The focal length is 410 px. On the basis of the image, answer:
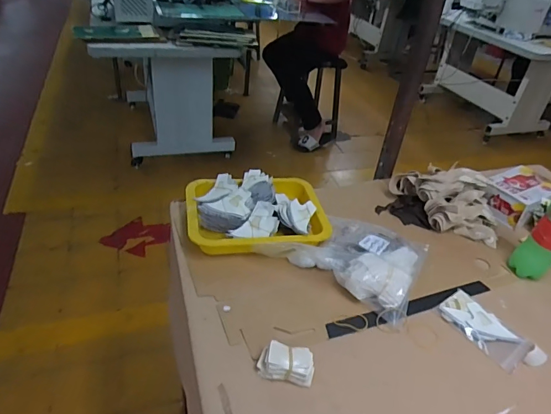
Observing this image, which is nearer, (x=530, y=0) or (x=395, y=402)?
(x=395, y=402)

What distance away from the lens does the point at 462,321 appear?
62.6 cm

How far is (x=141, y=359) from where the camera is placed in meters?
1.272

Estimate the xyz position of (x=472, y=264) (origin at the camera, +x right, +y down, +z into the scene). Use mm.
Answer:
(355, 103, 736)

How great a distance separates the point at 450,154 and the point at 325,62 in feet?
2.836

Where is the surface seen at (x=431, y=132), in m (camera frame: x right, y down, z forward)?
(0.928, -0.447, 2.431)

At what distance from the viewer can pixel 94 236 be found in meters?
1.529

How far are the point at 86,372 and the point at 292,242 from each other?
3.076ft

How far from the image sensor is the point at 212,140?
198.0 cm

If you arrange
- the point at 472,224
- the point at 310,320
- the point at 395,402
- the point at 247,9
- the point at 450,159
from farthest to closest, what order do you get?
the point at 450,159
the point at 247,9
the point at 472,224
the point at 310,320
the point at 395,402

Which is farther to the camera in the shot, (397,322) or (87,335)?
(87,335)

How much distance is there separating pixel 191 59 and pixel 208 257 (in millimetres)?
1241

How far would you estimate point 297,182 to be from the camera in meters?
0.815

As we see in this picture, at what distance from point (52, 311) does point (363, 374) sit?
3.642 ft

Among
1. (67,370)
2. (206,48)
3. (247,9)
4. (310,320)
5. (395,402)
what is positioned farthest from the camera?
(247,9)

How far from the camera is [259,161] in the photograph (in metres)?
2.114

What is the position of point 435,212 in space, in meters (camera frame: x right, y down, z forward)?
(0.308, 0.011, 0.785)

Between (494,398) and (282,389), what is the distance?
0.936 feet

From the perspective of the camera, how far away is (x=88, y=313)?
1337 millimetres

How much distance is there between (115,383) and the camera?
1210mm

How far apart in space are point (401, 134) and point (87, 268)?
1135 millimetres

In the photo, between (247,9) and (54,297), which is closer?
(54,297)

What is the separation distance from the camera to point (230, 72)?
264.5cm
